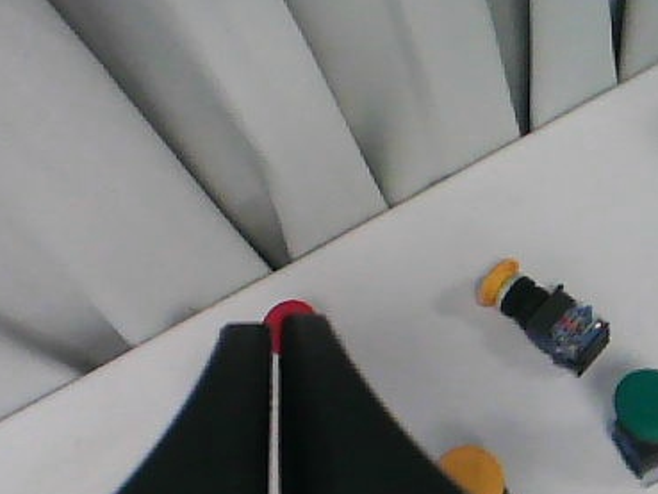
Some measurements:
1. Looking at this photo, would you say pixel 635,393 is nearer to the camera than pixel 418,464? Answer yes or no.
no
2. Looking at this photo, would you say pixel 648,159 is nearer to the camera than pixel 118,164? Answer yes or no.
no
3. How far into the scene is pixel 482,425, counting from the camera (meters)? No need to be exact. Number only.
0.59
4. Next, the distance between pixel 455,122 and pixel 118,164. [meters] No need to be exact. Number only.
0.25
